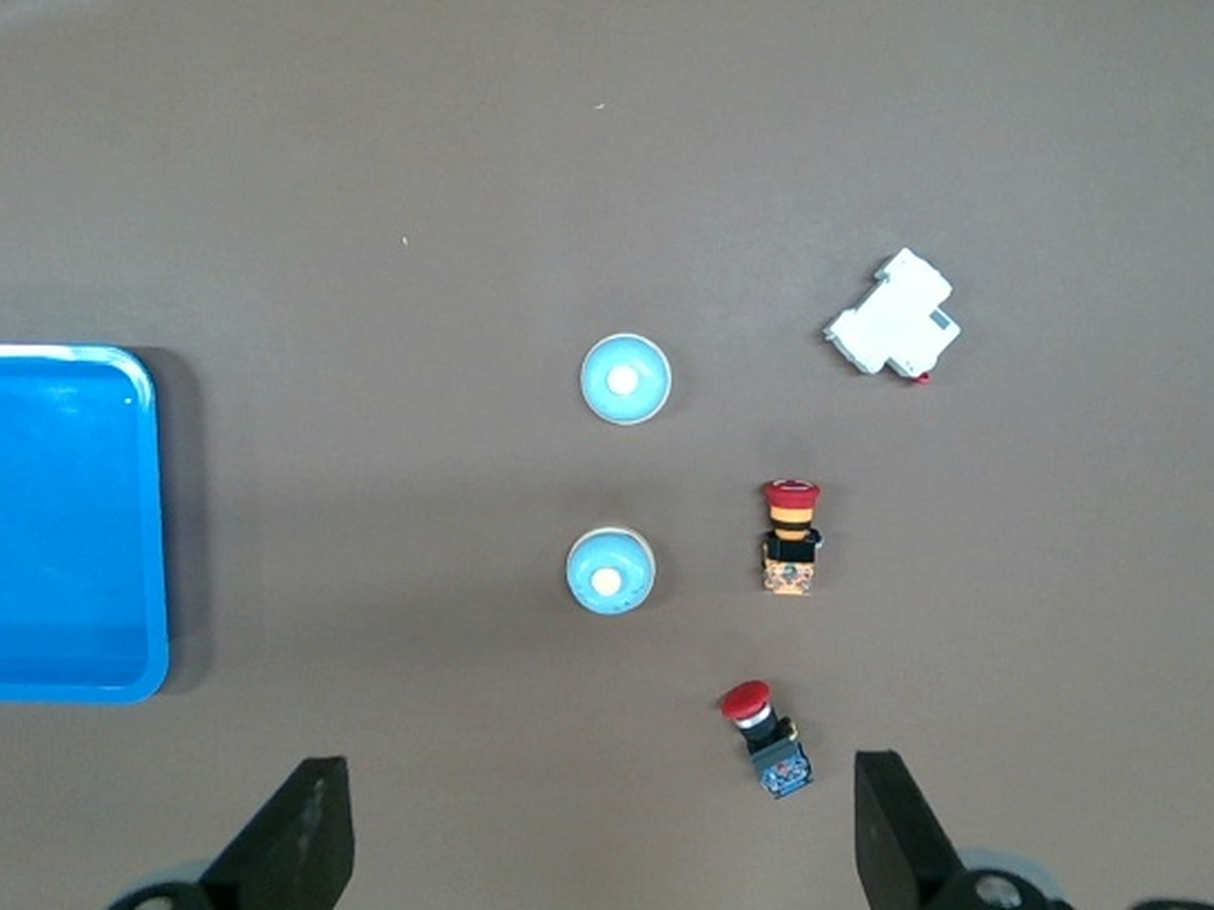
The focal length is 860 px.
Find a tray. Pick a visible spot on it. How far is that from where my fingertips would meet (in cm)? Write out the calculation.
Where the fingertips would meet: pixel (602, 769), depth ≈ 16.4 cm
Tray: pixel (56, 574), depth ≈ 64.5 cm
Forward = object depth - fingertip depth = 64.5 - 16.4 = 48.1 cm
Right of the fingertips ≈ -44.7 cm
Down from the fingertips ≈ 2.9 cm
Straight-line distance = √(forward² + right² + down²) = √(48.1² + (-44.7)² + 2.9²) = 65.7 cm
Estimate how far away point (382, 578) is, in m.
0.64
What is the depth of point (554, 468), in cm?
62.7
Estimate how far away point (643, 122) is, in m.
0.60
